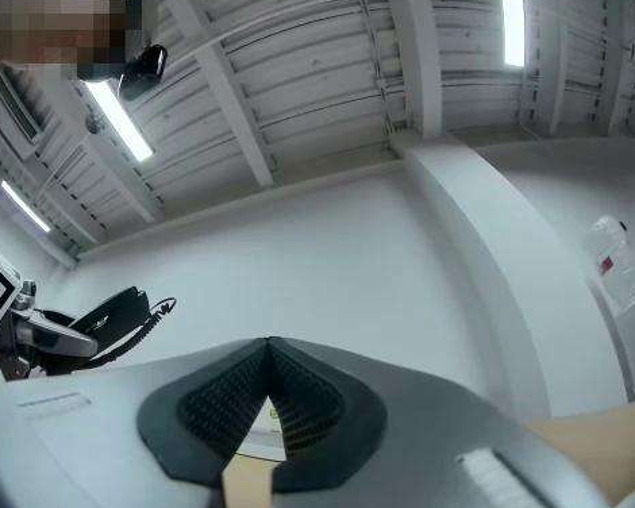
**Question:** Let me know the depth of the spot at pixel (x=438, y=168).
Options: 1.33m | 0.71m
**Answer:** 1.33m

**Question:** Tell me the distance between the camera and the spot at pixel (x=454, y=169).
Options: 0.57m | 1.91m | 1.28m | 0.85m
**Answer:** 1.28m

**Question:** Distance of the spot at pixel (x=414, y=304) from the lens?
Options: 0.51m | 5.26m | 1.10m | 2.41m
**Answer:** 1.10m

